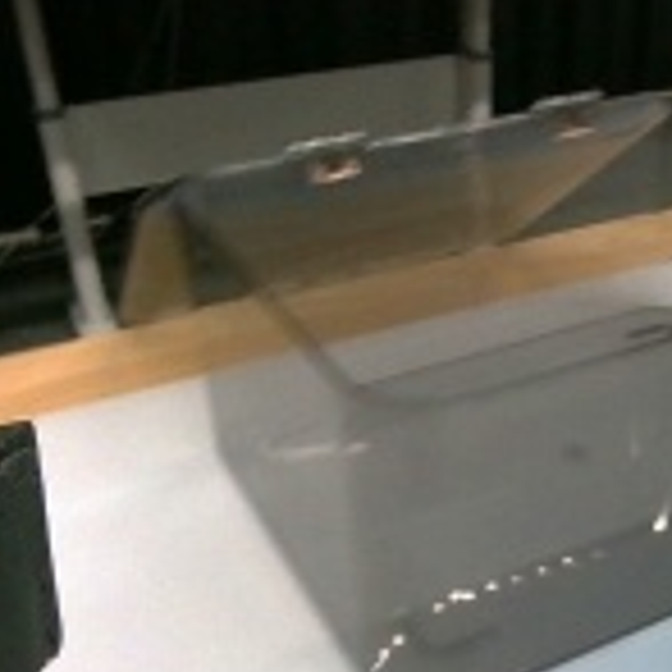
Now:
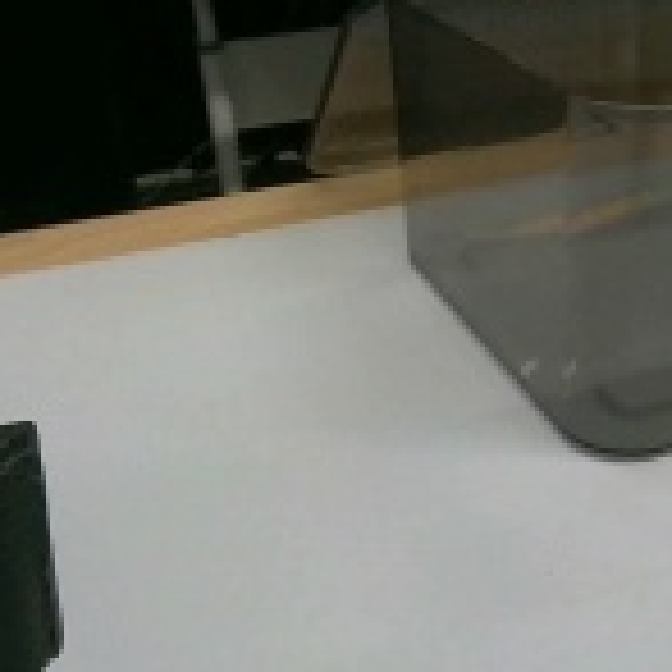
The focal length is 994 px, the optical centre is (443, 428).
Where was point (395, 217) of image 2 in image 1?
[201, 399]
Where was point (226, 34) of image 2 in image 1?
[68, 99]
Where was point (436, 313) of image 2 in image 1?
[243, 517]
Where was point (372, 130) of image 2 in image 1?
[183, 289]
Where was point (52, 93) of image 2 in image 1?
out of view
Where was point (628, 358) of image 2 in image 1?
[425, 621]
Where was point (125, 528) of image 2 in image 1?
out of view
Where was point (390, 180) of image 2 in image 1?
[208, 334]
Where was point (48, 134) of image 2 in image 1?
out of view
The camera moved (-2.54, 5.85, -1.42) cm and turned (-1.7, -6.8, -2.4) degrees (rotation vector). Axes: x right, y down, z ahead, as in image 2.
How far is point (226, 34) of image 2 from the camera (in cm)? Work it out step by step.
Same point in image 1: (68, 99)
Lens distortion: small
Without the rotation = (68, 99) rotated by (1.7, 6.8, 2.4) degrees = (209, 66)
Disparity in y = 66 - 34 = 32 px
Pixels from centre = 66 - 428 = -362 px
Depth = (focal length * move down - pixels from centre * move ahead) / disparity = (994 * 5.85 - (-362) * (-1.42)) / 32 = (5814.9 - 514.04) / 32 = 5300.86 / 32 = 165.7 cm
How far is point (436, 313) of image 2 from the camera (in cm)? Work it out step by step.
Same point in image 1: (243, 517)
Lens distortion: small
Without the rotation = (243, 517) rotated by (1.7, 6.8, 2.4) degrees = (361, 480)
Disparity in y = 480 - 313 = 167 px
Pixels from centre = 480 - 428 = 52 px
Depth = (focal length * move down - pixels from centre * move ahead) / disparity = (994 * 5.85 - 52 * (-1.42)) / 167 = (5814.9 - (-73.84)) / 167 = 5888.74 / 167 = 35.3 cm
